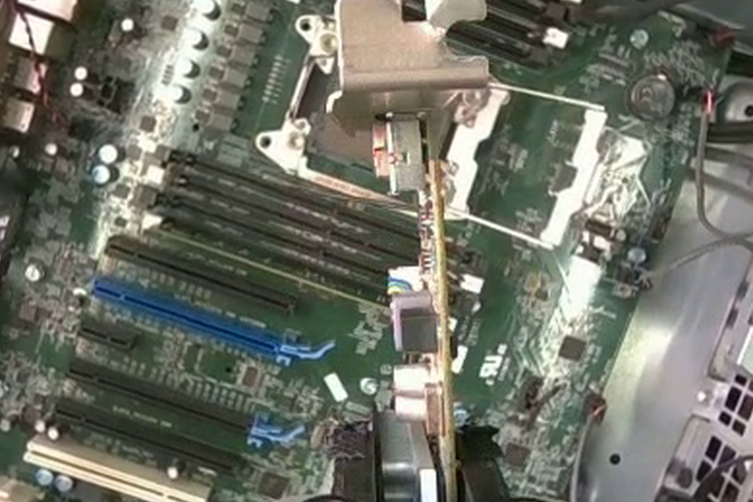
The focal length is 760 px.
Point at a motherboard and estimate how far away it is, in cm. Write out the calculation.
Pixel: (190, 344)
Edge pixels: (0, 132), (621, 339)
Size in pixels = √((621 - 0)² + (339 - 132)²) = 655 px
Actual size ≈ 29.9 cm
Depth = focal length × actual size / size in pixels = 760 × 29.9 / 655 = 34.7 cm
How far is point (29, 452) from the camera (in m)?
0.345
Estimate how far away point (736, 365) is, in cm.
28.7
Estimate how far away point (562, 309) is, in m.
0.359
